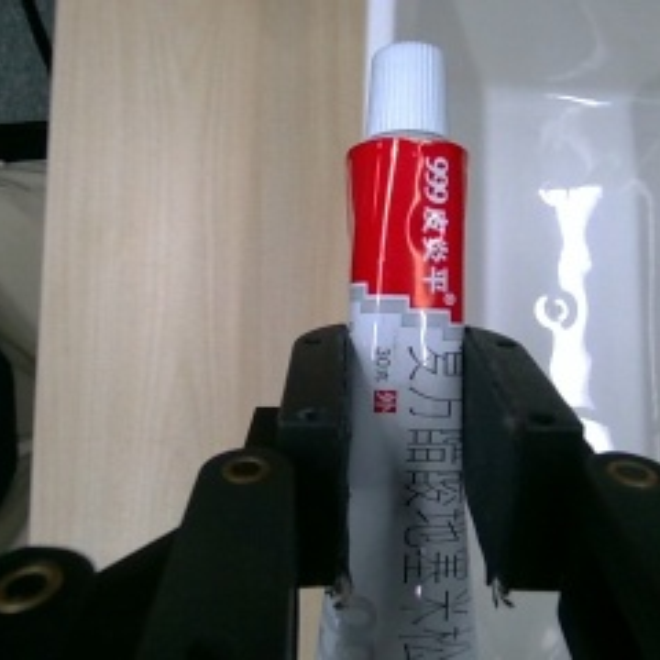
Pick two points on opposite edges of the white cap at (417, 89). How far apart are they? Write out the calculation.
Physical span ≈ 1.4 cm
Endpoints: (369, 89), (444, 89)
Span in pixels = 444 - 369 = 75 px
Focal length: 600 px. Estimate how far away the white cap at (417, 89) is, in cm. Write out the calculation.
Distance from the camera = focal length · physical span / span in pixels = 600 · 1.4 / 75 = 11.2 cm
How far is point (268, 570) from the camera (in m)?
0.056
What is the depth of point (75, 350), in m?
0.281
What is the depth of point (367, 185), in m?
0.107
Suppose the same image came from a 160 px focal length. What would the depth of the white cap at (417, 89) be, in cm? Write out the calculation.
Distance from the camera = focal length · physical span / span in pixels = 160 · 1.4 / 75 = 3.0 cm
